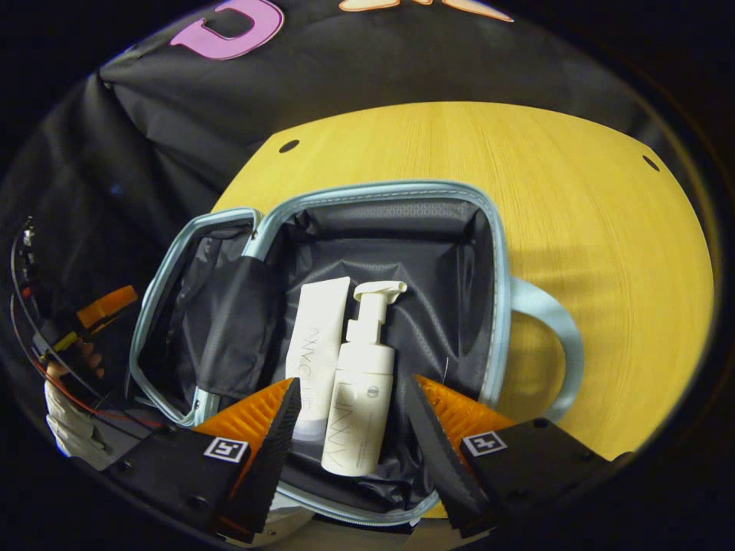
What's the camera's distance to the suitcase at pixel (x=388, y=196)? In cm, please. About 22.2 cm
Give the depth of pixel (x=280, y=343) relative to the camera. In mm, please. About 238 mm
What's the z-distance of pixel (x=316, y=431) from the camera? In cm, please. About 17.0 cm
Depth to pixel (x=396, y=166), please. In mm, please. About 344 mm
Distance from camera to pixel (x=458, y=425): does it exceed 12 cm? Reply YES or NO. NO
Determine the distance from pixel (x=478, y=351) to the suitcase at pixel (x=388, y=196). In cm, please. About 16.9 cm
